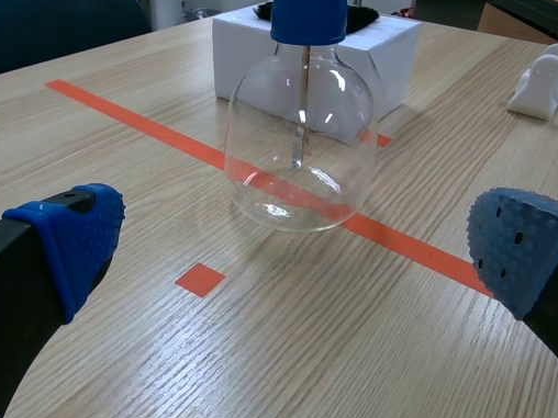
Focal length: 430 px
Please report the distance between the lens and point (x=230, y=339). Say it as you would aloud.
twenty-one centimetres
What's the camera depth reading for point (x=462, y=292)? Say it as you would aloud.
twenty-four centimetres
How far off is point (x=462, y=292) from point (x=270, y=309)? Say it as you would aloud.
eleven centimetres
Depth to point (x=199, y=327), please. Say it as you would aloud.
twenty-one centimetres
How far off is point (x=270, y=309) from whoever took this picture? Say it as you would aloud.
twenty-two centimetres
